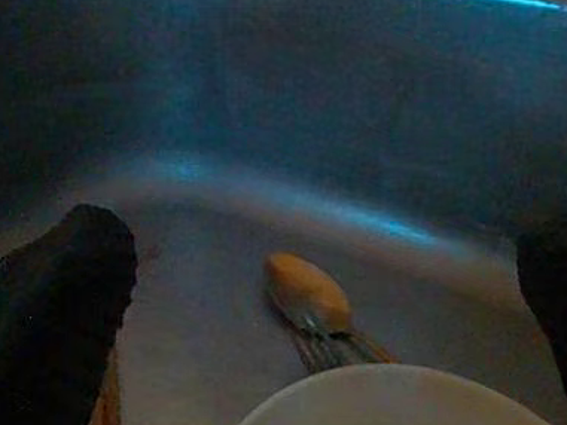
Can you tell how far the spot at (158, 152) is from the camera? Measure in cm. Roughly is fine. 42 cm
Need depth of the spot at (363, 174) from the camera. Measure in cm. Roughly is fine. 39 cm
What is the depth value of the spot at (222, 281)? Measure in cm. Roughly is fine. 38 cm
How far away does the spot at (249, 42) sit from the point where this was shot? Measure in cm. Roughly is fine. 38 cm
